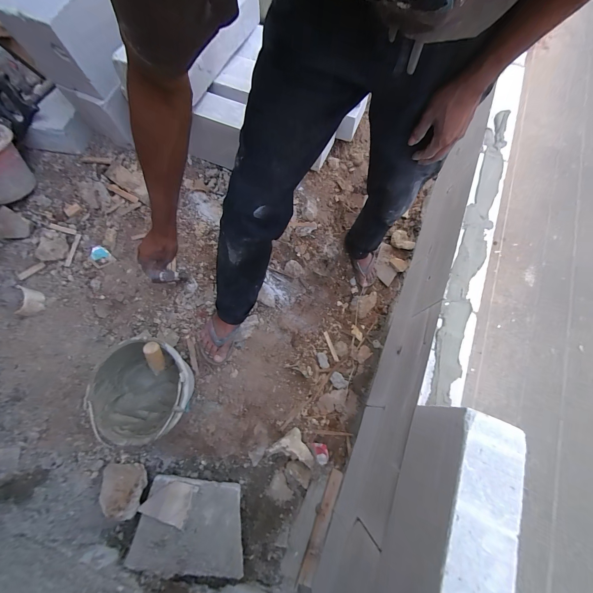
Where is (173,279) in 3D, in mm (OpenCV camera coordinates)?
(-393, -53, 854)

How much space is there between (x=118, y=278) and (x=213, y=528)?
0.79 meters

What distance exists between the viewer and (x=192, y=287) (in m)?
0.88

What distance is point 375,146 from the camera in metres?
0.59

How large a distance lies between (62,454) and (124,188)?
81.7 centimetres

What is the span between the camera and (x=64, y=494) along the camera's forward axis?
2.300ft

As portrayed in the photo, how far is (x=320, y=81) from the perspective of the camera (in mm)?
404

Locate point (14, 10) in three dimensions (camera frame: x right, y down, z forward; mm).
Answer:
(-672, -681, 639)

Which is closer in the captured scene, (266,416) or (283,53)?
(283,53)

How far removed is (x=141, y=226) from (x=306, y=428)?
908mm

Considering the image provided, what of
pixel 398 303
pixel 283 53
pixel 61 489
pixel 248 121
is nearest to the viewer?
pixel 283 53

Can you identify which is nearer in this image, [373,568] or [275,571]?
[373,568]

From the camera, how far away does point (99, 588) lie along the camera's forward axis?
595 millimetres

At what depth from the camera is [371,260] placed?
1152 mm

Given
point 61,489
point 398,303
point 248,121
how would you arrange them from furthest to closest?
point 398,303
point 61,489
point 248,121

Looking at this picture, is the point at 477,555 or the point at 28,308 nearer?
the point at 477,555

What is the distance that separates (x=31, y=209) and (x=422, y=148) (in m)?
1.19

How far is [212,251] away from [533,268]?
236.0 centimetres

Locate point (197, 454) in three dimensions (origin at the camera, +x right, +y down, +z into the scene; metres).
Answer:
(-0.302, 0.483, 0.818)

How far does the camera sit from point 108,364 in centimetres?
68.7

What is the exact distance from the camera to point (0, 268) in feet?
2.81

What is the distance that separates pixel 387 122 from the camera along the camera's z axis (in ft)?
1.72

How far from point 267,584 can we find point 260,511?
19.5 centimetres
